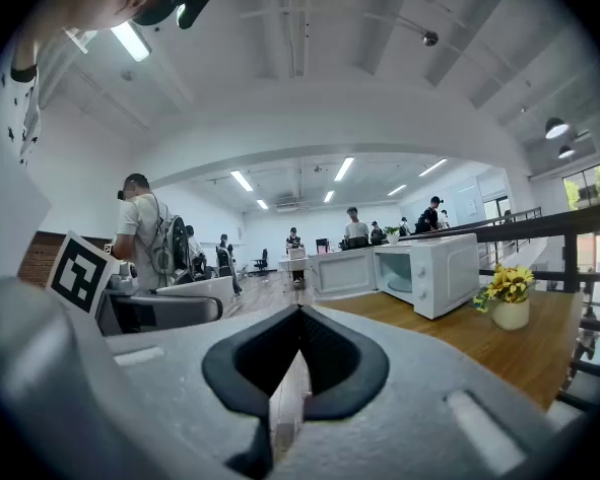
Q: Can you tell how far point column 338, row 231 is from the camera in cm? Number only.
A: 525
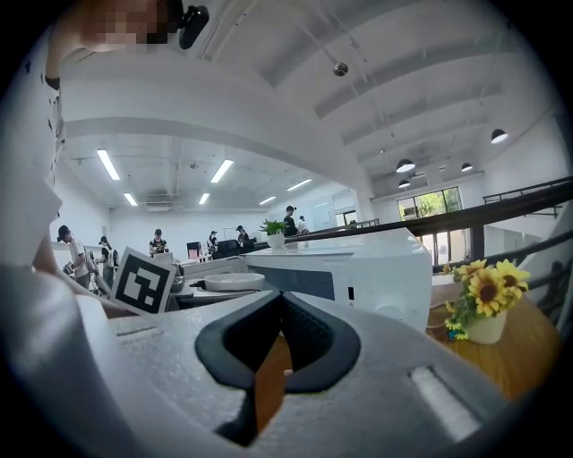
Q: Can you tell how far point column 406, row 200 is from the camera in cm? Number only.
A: 418
